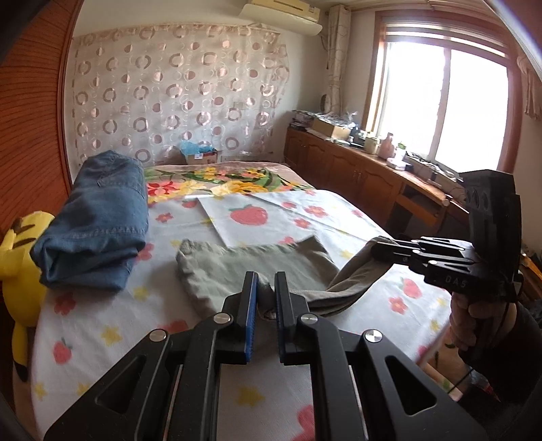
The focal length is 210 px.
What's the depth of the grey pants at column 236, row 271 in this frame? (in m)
0.260 metres
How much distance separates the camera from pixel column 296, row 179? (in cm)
142.3 centimetres
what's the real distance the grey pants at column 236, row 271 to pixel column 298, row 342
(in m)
0.199 metres
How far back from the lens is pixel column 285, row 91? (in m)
1.876 metres
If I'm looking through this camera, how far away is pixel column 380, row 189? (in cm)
133.7 centimetres
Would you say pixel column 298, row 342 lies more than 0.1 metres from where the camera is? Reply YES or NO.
NO
